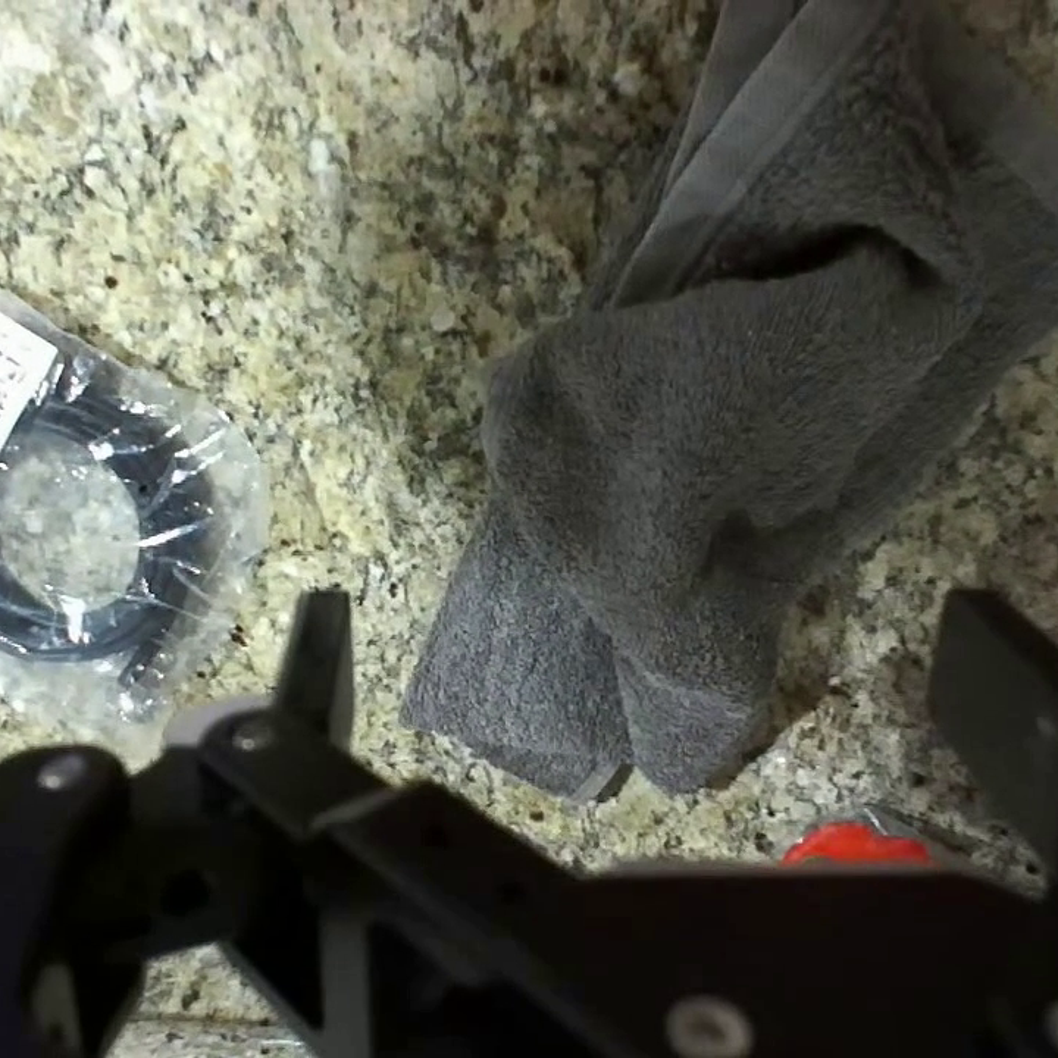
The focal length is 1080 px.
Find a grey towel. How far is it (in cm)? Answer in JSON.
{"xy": [877, 232], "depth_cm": 31.1}
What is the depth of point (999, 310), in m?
0.36
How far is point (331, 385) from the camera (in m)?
0.43
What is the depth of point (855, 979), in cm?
8.4
